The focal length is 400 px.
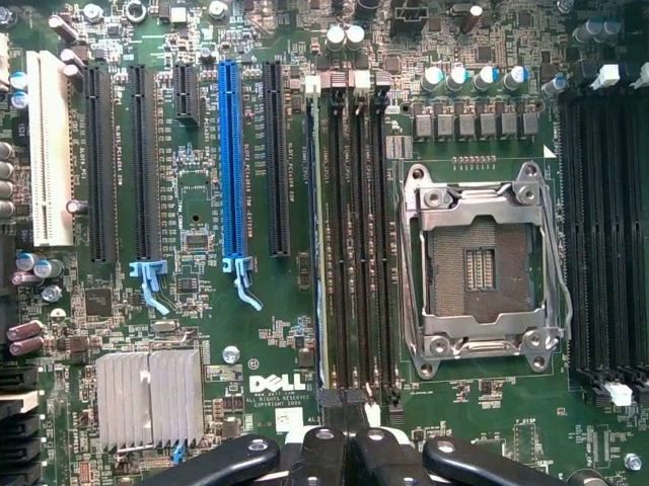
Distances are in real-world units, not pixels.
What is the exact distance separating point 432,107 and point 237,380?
0.162 meters

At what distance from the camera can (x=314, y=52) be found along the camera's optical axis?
192 mm

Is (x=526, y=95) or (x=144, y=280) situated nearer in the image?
(x=144, y=280)

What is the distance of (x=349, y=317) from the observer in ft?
0.618

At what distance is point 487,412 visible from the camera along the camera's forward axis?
7.67 inches

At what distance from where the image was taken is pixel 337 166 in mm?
190

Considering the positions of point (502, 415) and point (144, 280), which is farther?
point (502, 415)

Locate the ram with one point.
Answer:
(321, 244)

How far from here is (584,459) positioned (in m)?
0.197

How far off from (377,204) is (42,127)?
155 millimetres

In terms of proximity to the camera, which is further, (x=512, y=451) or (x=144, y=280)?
(x=512, y=451)

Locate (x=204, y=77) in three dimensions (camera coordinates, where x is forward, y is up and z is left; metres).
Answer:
(0.190, 0.081, 0.057)

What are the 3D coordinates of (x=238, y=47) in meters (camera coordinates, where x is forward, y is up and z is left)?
(0.190, 0.096, 0.041)

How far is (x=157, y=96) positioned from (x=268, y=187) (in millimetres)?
69

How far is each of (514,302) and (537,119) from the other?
0.299ft

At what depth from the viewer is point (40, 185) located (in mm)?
174

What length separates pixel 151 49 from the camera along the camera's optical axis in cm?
18.9

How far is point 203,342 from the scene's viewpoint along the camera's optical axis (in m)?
0.190
